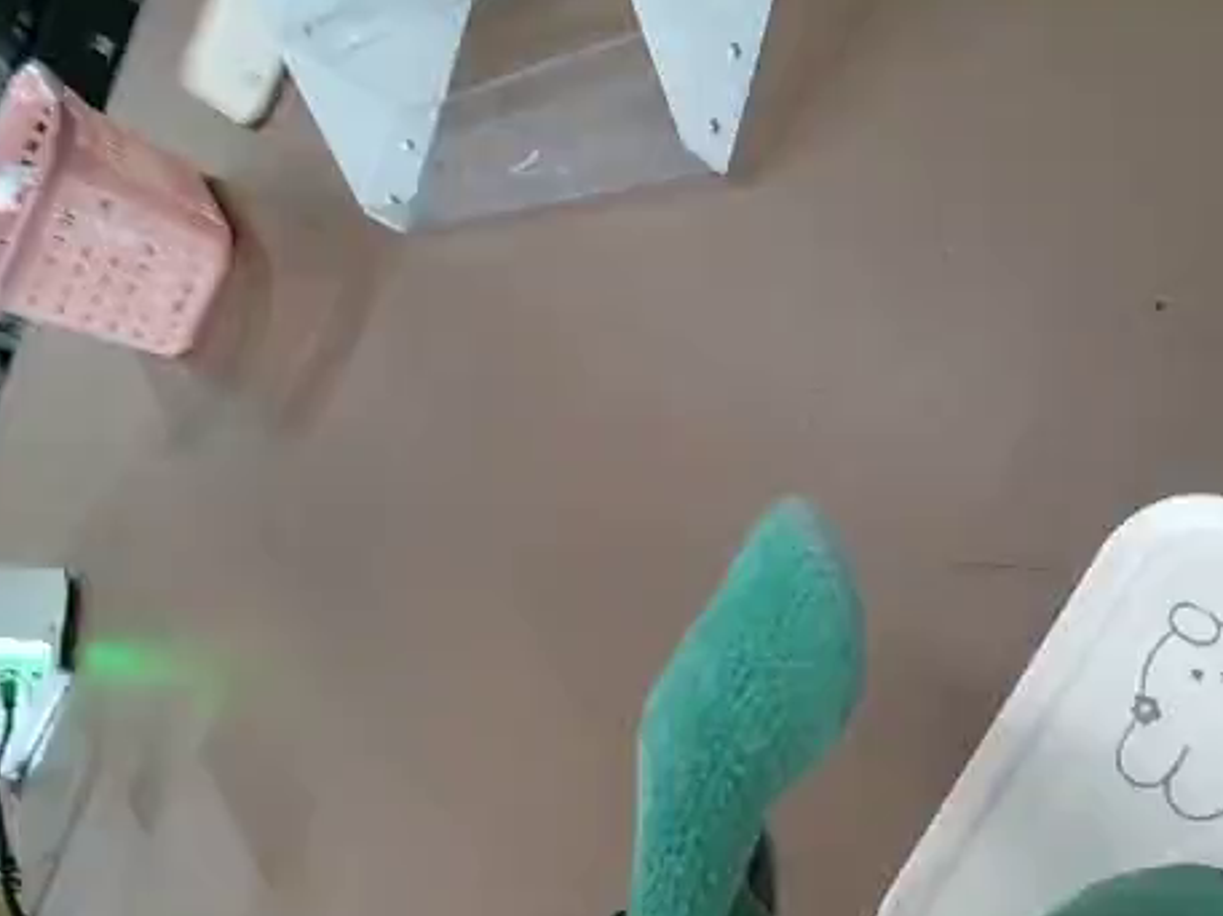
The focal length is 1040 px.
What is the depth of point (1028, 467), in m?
0.406
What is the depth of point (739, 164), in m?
0.556
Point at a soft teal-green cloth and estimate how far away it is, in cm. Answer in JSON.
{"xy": [756, 697], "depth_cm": 15.5}
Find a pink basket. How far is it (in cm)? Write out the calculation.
Location: (113, 247)
Edges: (66, 324), (130, 131)
Apparent size = √((130 − 66)² + (324 − 131)²) = 203 px
Real size ≈ 19.7 cm
Distance from the camera = focal length × real size ÷ apparent size = 1040 × 19.7 ÷ 203 = 100.9 cm
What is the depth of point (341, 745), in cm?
69.3
